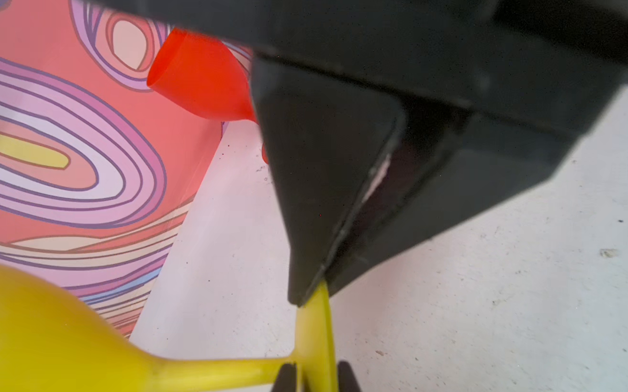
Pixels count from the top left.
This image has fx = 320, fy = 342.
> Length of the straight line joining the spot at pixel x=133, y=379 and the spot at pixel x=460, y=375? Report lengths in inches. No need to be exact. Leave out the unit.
8
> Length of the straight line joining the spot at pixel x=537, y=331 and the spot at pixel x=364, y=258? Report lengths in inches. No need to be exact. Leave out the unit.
7
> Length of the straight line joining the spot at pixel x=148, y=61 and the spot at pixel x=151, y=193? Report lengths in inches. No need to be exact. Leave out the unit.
8
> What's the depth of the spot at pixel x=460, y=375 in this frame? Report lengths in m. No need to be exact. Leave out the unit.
0.20
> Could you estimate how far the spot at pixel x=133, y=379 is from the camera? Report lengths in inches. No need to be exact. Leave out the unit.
4
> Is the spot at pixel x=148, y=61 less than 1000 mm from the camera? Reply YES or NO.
YES
